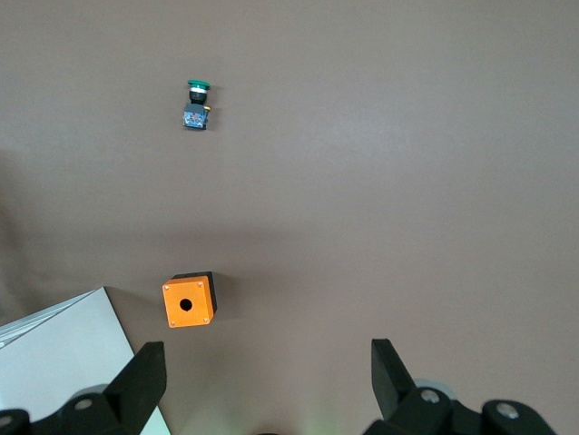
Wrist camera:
What's the range from the camera to pixel (156, 61)?
around 61.3 centimetres
I want to know how far pixel (115, 143) is from pixel (156, 61).
around 16.3 centimetres
What's the camera's distance to pixel (218, 147)?
around 63.0 centimetres
What's the distance to pixel (479, 256) from the camera position?
around 63.8 centimetres
Quick check: how far is pixel (310, 172) from pixel (309, 38)?
around 22.7 centimetres
Tell me the distance from the camera to pixel (115, 143).
around 63.6 centimetres
Work out how far pixel (309, 38) is from the camera's viewpoint.
around 59.8 centimetres
What's the distance from my viewpoint to pixel (310, 172)?
around 62.9 centimetres
